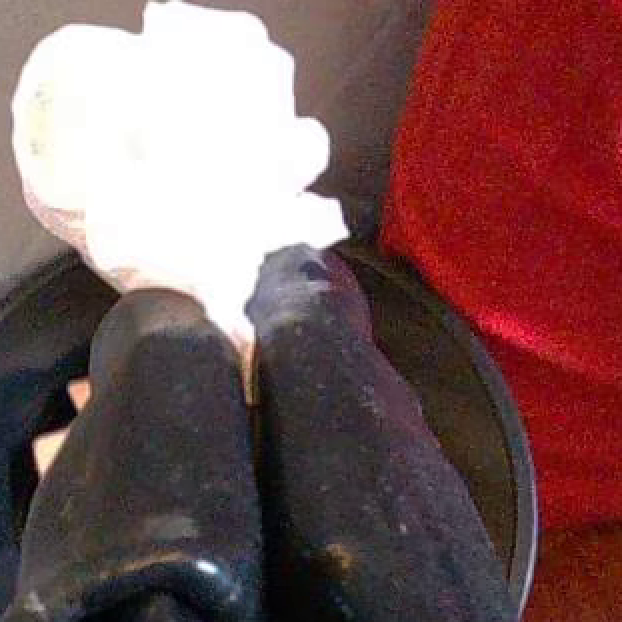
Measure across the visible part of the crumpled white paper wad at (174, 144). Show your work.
Actual size ≈ 3.8 cm
Opposite edges: (40, 45), (310, 245)
Size in the image = √((310 - 40)² + (245 - 45)²) = 336 px
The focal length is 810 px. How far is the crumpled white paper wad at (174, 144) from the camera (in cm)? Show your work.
Distance = focal length · actual size / size in the image = 810 · 3.8 / 336 = 9.2 cm
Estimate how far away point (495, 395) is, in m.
0.373
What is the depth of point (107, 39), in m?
0.090
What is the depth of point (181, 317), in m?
0.076
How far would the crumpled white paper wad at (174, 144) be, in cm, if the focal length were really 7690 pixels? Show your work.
Distance = focal length · actual size / size in the image = 7690 · 3.8 / 336 = 87.0 cm
